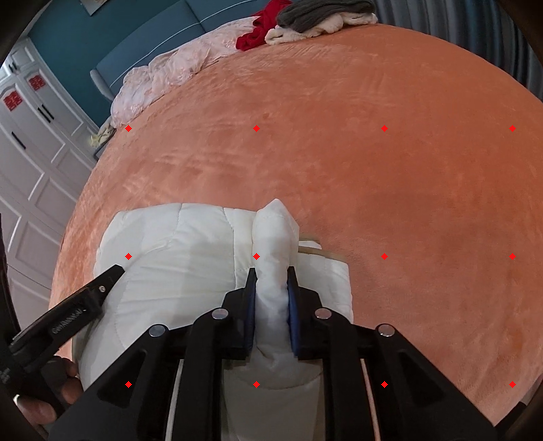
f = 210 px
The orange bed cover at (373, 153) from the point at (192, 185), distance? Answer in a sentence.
They're about 24.6 centimeters apart.

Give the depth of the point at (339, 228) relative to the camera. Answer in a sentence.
The depth is 17.3 centimeters.

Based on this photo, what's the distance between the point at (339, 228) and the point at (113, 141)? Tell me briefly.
About 133.1 centimeters, straight-line.

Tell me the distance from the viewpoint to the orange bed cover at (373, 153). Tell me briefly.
Maybe 20.0 centimeters.

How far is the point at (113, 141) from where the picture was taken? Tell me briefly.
Roughly 91.6 centimeters from the viewpoint.

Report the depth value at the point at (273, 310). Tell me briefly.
Roughly 9.6 centimeters.

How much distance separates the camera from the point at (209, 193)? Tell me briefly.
Looks like 26.4 centimeters.

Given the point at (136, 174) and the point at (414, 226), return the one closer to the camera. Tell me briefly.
The point at (414, 226), by the look of it.

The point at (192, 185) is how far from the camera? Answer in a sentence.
That's 29.1 centimeters.

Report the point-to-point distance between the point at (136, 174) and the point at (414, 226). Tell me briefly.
Somewhere around 54.1 centimeters.

